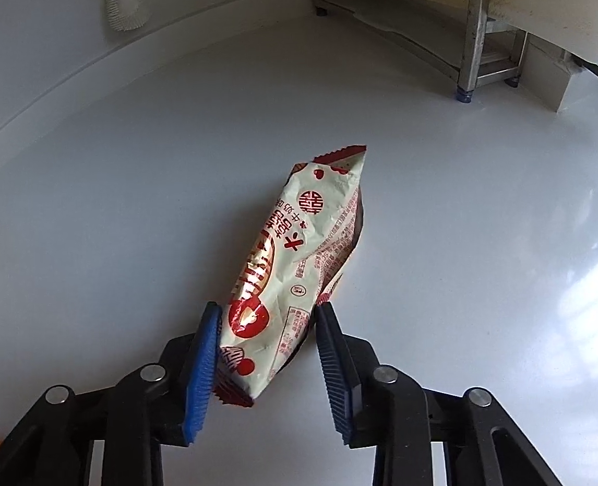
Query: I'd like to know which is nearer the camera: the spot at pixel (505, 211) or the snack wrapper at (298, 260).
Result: the snack wrapper at (298, 260)
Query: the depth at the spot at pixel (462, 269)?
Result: 13.5 cm
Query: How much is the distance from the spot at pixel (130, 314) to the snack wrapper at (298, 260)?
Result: 9.0 cm
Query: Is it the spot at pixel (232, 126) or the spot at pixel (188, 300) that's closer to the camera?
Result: the spot at pixel (188, 300)
